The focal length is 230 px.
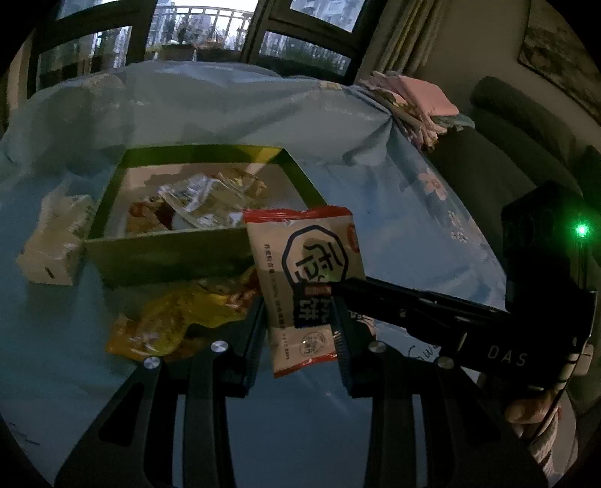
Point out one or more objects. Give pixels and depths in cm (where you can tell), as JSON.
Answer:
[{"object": "small white box", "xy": [53, 244]}, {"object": "yellow crinkly snack bag", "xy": [169, 323], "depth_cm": 16.2}, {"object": "light blue cloth", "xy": [56, 357]}]

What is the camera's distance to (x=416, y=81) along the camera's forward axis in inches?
22.42

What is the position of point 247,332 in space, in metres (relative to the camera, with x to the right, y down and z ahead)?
(-0.021, 0.034, 0.086)

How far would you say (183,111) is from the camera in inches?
14.99

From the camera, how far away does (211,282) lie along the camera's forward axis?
0.761ft

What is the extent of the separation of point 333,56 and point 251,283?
1480 millimetres

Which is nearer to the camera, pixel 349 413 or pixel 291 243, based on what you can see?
pixel 291 243

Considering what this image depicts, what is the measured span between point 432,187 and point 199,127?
0.610m

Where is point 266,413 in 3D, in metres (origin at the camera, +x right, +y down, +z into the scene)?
(-0.028, 0.139, 0.154)

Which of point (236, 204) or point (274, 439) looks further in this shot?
point (236, 204)

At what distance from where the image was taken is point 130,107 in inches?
12.34

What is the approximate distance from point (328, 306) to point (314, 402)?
0.381 feet

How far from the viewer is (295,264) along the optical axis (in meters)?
0.121

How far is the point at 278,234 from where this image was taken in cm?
11.9

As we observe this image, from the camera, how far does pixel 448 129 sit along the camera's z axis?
68.0 centimetres

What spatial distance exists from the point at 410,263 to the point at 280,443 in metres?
0.327

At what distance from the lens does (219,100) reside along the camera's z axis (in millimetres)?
405
